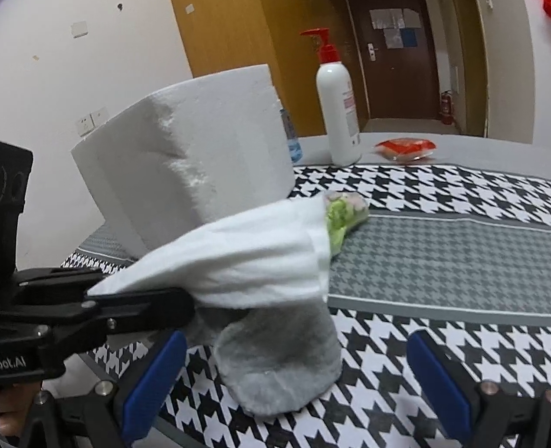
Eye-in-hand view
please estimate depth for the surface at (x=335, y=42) 211.4cm.
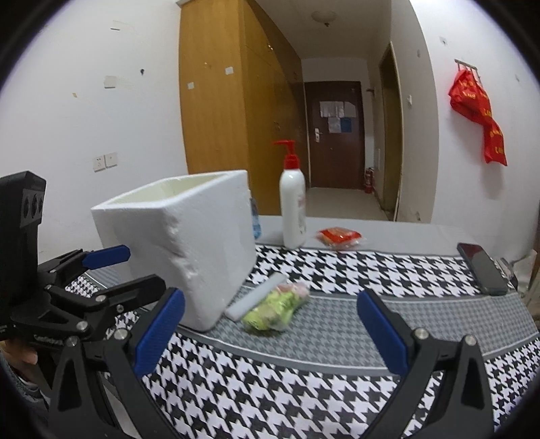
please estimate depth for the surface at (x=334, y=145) 338.5cm.
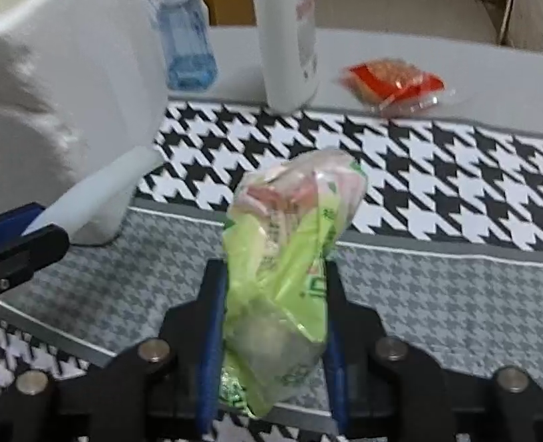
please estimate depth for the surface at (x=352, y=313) 9.7cm.
